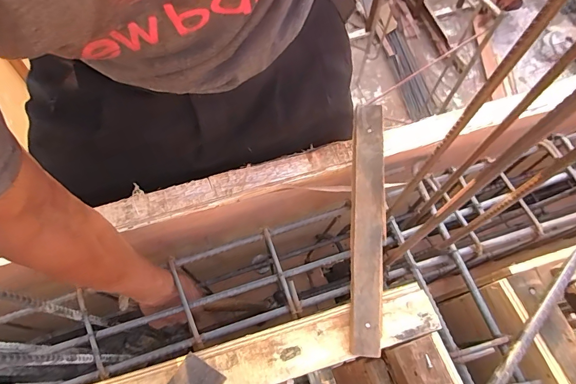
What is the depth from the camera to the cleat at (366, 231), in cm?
51.2
